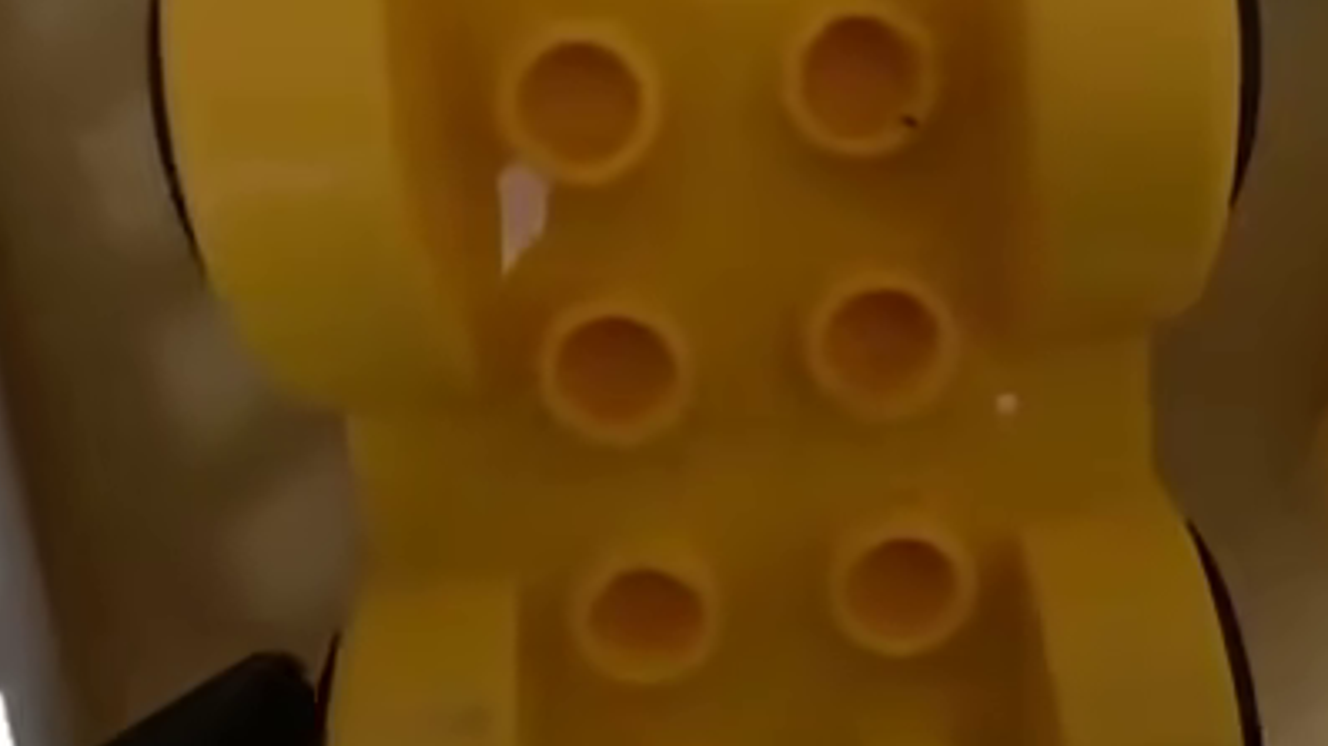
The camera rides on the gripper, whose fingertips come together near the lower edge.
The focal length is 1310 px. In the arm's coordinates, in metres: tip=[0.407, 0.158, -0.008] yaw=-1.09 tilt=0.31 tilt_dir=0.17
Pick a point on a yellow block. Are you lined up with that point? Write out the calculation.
Yellow block: at (707, 71)
Where the gripper would land: (858, 734)
Offset right in the picture ≈ -0.010 m
Offset up in the picture ≈ 0.048 m
Picture right, in the arm's axes = (cos(yaw), sin(yaw)) = (cos(-1.09), sin(-1.09)) = (0.462, -0.887)
Picture up, in the arm's axes = (-sin(yaw), cos(yaw)) = (0.887, 0.462)
Move = offset right × picture right + offset up × picture up = -0.010 × (0.462, -0.887) + 0.048 × (0.887, 0.462) = (0.038, 0.031) m
New position = tip + move = (0.407, 0.158) + (0.038, 0.031) = (0.445, 0.189) m
Length of the move = √(0.038² + 0.031²) = 0.049 m
Lined up (within 0.02 m)? 0.049 ≥ 0.02, so no
